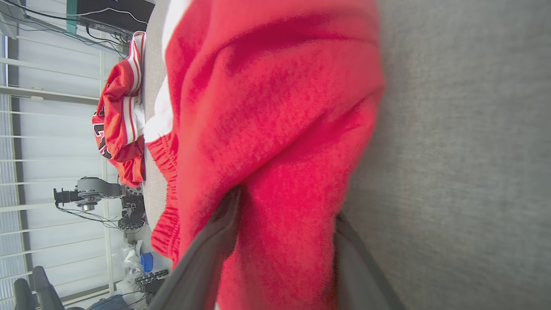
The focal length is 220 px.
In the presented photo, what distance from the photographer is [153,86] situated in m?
0.333

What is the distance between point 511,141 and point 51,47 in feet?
7.367

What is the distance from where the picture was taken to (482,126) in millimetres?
66

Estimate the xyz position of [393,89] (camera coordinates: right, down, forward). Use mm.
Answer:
(46, -26, 85)

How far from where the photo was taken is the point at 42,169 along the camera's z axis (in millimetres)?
1400

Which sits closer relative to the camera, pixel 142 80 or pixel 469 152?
pixel 469 152

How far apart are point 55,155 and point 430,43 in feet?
6.876

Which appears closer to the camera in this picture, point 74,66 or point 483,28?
point 483,28

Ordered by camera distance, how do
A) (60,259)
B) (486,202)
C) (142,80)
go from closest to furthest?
(486,202), (142,80), (60,259)

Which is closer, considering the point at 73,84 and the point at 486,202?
the point at 486,202

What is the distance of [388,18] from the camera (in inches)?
3.42

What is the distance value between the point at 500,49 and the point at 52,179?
2124 millimetres

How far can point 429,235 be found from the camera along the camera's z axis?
7.5 cm

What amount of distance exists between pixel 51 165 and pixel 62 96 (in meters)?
0.488

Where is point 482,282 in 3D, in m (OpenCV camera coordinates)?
(0.064, 0.040, 0.064)

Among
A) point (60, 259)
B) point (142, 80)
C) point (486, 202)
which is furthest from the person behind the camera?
point (60, 259)

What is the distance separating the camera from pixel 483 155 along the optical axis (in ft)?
0.214

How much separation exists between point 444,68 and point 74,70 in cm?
217.5

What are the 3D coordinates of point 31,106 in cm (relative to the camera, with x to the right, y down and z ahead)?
(-161.4, -32.3, 134.4)

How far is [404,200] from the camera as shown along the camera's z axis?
0.265 feet

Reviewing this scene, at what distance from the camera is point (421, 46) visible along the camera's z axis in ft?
0.257

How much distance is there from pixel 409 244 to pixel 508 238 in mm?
28

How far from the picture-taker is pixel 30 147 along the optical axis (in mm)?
1341
